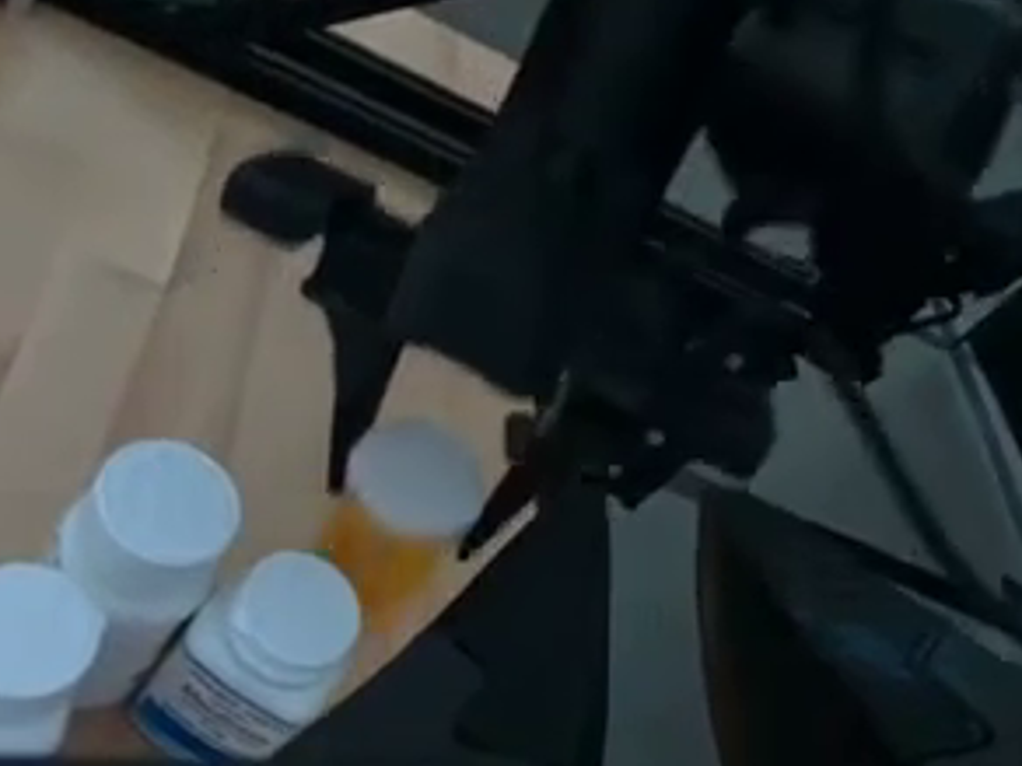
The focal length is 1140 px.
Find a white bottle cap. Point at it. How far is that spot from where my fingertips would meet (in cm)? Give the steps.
Where the fingertips would meet: pixel (665, 547), depth ≈ 11.0 cm
White bottle cap: pixel (407, 477), depth ≈ 38.0 cm
Ahead = object depth - fingertip depth = 38.0 - 11.0 = 27.0 cm
Right of the fingertips ≈ -6.1 cm
Down from the fingertips ≈ 2.4 cm
Distance = sqrt(ahead^2 + right^2 + down^2) = sqrt(27.0^2 + (-6.1)^2 + 2.4^2) = 27.8 cm
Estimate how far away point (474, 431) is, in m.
0.569
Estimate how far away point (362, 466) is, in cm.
37.7
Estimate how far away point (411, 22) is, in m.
0.793
